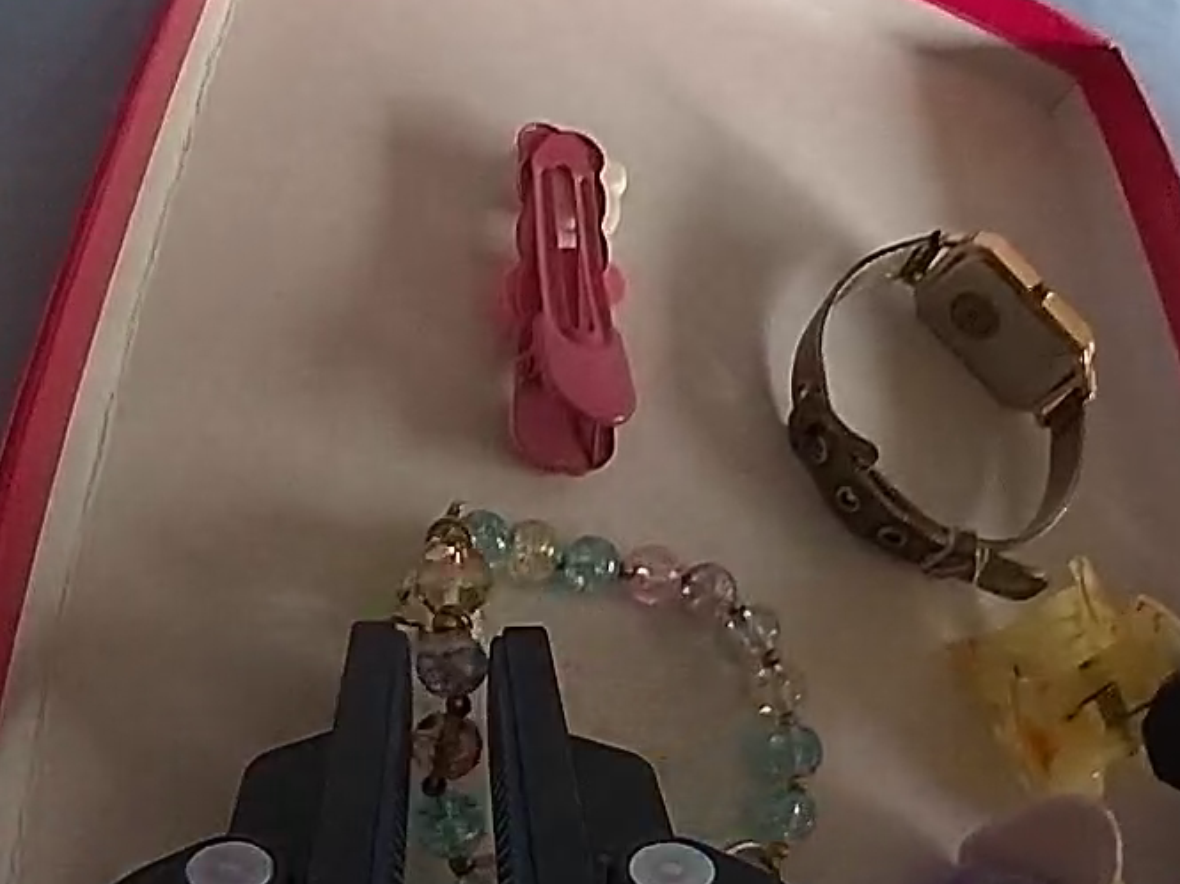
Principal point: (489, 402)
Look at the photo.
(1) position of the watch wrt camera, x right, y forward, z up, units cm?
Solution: [9.9, 18.0, 1.2]
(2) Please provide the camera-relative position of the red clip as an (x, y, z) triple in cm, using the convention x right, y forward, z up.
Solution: [1.7, 14.8, -0.3]
